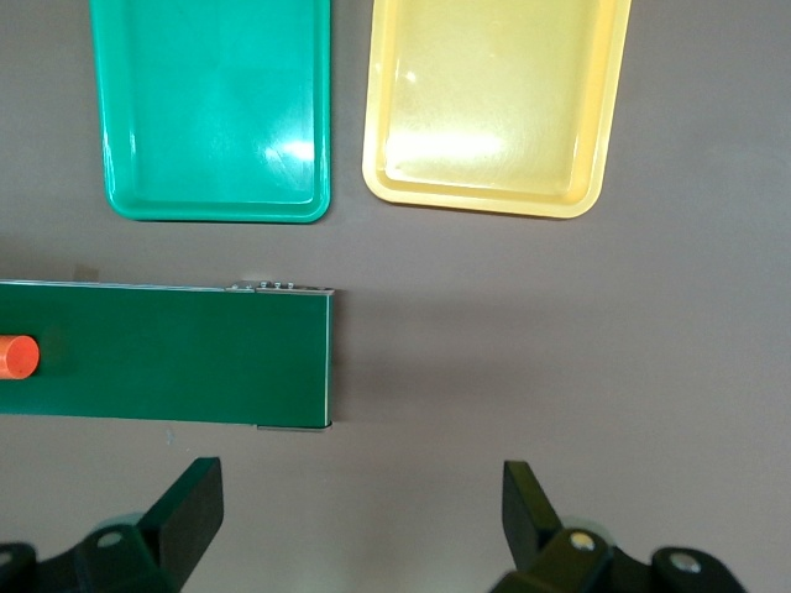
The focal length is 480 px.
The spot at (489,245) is 0.0 cm above the table.
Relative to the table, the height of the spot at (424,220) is 0.0 cm.
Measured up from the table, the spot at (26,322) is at 7.0 cm.
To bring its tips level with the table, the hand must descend 41.4 cm.
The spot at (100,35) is 1.7 cm above the table.
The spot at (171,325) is 7.0 cm above the table.
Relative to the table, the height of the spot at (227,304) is 6.9 cm.
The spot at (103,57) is 1.6 cm above the table.
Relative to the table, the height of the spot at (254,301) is 6.8 cm.
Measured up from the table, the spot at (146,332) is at 7.0 cm.
